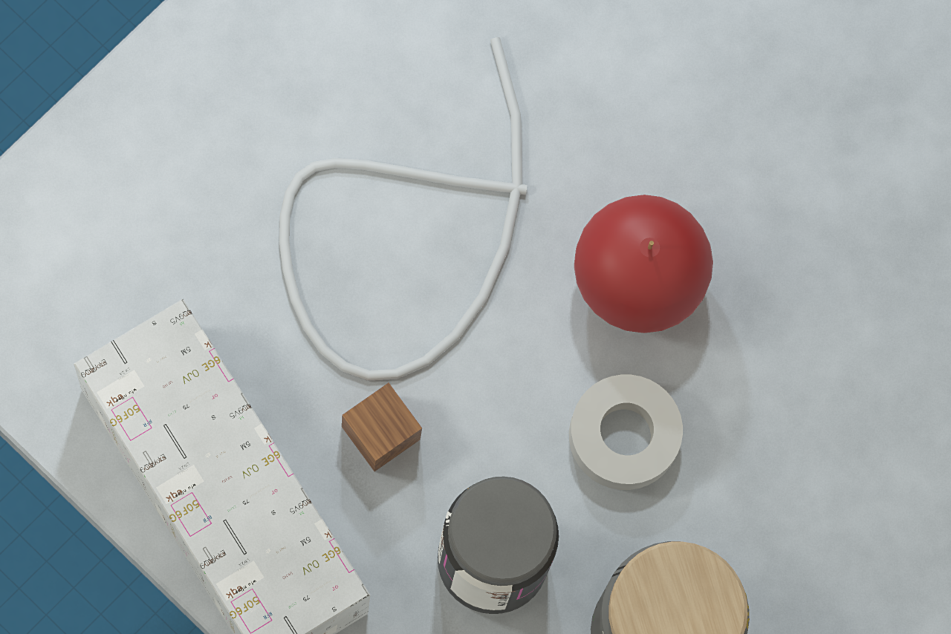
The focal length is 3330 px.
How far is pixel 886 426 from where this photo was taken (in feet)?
6.57

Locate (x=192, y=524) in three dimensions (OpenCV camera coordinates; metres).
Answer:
(-0.161, 0.118, 1.895)

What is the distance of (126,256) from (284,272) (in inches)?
3.77

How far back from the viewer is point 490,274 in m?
2.01

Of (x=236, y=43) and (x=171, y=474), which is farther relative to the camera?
(x=236, y=43)

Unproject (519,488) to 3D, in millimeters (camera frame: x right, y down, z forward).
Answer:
(25, 97, 1874)

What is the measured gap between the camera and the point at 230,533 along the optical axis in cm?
189.5

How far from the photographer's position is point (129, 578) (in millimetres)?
2742

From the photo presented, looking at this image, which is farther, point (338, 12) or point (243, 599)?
point (338, 12)

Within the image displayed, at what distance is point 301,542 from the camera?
6.219 feet

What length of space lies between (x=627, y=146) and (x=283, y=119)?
21.0 centimetres

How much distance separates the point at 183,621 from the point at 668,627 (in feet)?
3.09

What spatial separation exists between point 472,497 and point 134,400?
0.20 metres

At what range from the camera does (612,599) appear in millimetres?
1866

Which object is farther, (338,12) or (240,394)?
(338,12)

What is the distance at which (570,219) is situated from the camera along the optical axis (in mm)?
2023

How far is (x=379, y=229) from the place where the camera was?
2.02 meters
